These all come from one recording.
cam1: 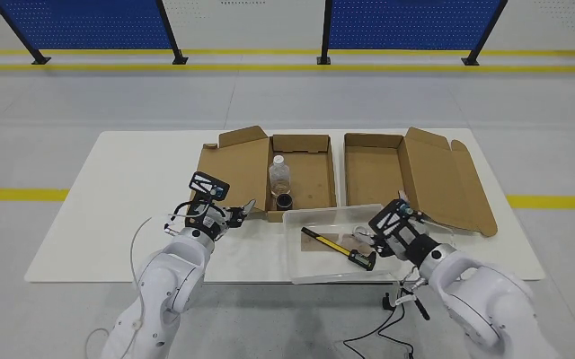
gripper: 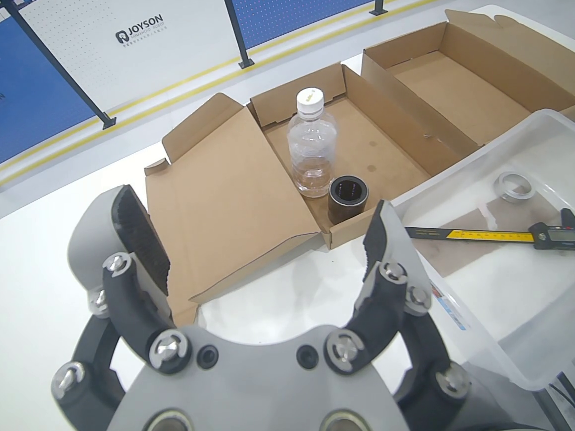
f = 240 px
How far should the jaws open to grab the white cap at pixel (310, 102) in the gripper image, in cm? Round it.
3 cm
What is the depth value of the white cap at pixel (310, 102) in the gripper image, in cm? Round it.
26 cm
